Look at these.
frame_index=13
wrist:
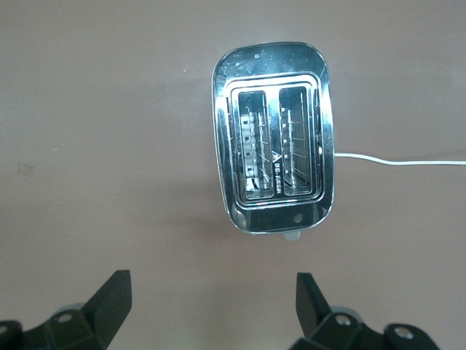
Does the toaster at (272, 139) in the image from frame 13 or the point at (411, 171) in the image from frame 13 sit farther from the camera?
point at (411, 171) in the image from frame 13
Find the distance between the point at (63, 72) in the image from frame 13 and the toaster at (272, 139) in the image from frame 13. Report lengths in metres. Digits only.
0.423
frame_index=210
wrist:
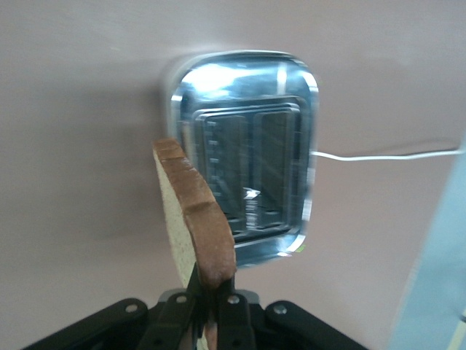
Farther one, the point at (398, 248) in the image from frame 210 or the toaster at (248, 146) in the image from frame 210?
point at (398, 248) in the image from frame 210
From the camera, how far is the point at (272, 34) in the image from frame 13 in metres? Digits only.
0.519
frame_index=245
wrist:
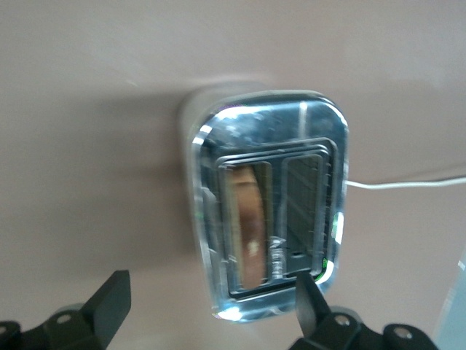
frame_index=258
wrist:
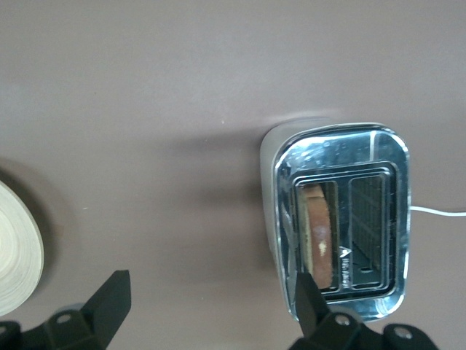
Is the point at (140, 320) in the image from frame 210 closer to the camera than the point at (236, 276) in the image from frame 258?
yep
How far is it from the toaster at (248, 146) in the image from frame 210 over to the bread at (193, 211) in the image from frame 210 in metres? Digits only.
0.167
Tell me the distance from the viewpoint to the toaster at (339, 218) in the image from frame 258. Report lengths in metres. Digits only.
0.323
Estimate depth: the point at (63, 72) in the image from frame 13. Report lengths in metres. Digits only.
0.520
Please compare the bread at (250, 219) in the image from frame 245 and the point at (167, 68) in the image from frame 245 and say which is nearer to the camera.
bread at (250, 219) in the image from frame 245
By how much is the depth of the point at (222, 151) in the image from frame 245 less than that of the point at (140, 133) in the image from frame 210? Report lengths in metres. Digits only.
0.189
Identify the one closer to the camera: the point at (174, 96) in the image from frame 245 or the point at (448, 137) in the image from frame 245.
point at (174, 96) in the image from frame 245
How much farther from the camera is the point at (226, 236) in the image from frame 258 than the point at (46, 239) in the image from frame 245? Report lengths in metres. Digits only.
0.108
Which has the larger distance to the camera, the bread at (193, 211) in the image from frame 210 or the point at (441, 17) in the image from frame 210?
point at (441, 17) in the image from frame 210
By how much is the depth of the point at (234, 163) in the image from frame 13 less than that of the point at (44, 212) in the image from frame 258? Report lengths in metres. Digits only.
0.138
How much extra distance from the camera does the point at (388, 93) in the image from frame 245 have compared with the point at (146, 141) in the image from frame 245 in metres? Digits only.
0.072
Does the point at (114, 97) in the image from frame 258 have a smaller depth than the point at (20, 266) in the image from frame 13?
yep
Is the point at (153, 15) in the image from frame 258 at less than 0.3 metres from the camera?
nope
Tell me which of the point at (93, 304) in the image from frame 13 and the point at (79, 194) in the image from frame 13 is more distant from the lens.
point at (79, 194) in the image from frame 13
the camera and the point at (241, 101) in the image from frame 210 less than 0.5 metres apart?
yep
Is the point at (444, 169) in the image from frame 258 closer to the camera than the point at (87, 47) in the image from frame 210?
nope
